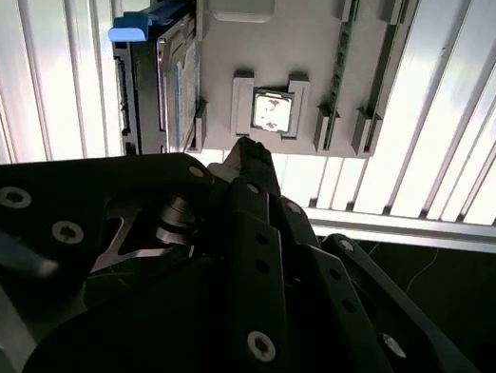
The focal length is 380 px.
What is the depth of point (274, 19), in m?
0.301
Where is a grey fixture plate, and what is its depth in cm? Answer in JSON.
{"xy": [300, 49], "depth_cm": 31.2}
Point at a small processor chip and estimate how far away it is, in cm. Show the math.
Pixel: (271, 110)
Endpoints: (252, 108), (291, 113)
Apparent size = √((291 - 252)² + (113 - 108)²) = 39 px
Real size ≈ 3.4 cm
Distance = focal length · real size / apparent size = 380 · 3.4 / 39 = 33.1 cm
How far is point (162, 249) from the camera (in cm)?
11.2
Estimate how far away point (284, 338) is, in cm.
7.0
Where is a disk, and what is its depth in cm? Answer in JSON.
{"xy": [159, 69], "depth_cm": 18.2}
